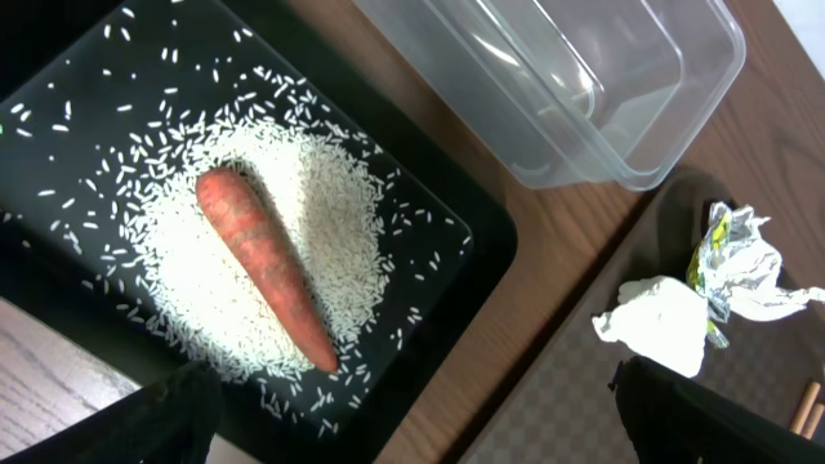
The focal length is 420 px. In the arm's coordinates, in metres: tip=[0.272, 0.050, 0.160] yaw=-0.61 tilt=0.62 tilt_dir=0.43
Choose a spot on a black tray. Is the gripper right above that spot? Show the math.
Black tray: at (41, 270)
Going straight down, the gripper lands at: (318, 306)
Offset right in the picture ≈ -0.136 m
Offset up in the picture ≈ 0.021 m
Picture right, in the arm's axes = (cos(yaw), sin(yaw)) = (cos(-0.61), sin(-0.61)) = (0.820, -0.573)
Picture up, in the arm's axes = (-sin(yaw), cos(yaw)) = (0.573, 0.820)
Move = offset right * picture right + offset up * picture up = -0.136 * (0.820, -0.573) + 0.021 * (0.573, 0.820) = (-0.099, 0.095) m
New position = tip + move = (0.272, 0.050) + (-0.099, 0.095) = (0.173, 0.145) m
Length of the move = sqrt((-0.099)^2 + 0.095^2) = 0.137 m
Lined up (within 0.02 m)? 0.137 >= 0.02, so no
